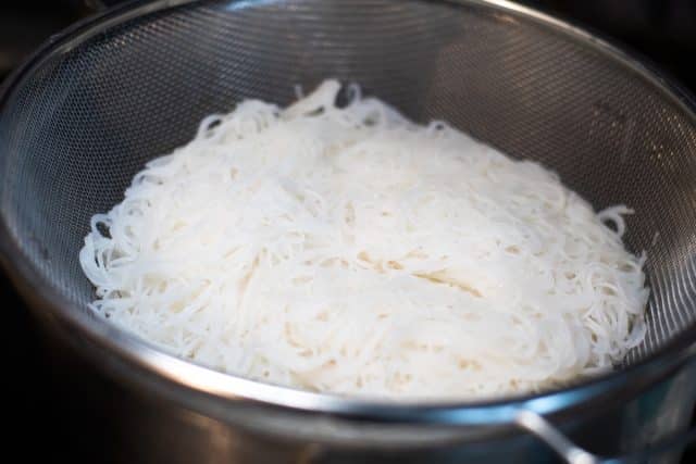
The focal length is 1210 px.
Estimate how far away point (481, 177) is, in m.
0.402
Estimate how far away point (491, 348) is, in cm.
33.0
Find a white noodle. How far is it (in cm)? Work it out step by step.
Location: (367, 259)
Edges: (92, 224), (645, 293)
Span in the image = sqrt((645 - 92)^2 + (293 - 224)^2) = 557 px
Real span ≈ 16.5 cm
Depth = focal length * real span / span in the image = 1210 * 16.5 / 557 = 35.8 cm
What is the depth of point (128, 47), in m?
0.399
